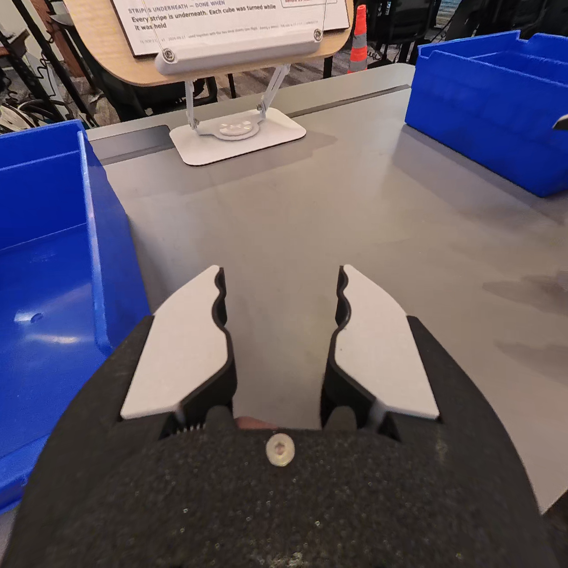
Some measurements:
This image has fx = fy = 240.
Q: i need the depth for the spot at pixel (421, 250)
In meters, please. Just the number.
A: 0.256
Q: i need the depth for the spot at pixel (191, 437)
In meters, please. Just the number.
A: 0.051
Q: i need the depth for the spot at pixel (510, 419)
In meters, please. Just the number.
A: 0.161
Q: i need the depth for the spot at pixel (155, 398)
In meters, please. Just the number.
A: 0.062
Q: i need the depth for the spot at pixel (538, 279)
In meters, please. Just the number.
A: 0.228
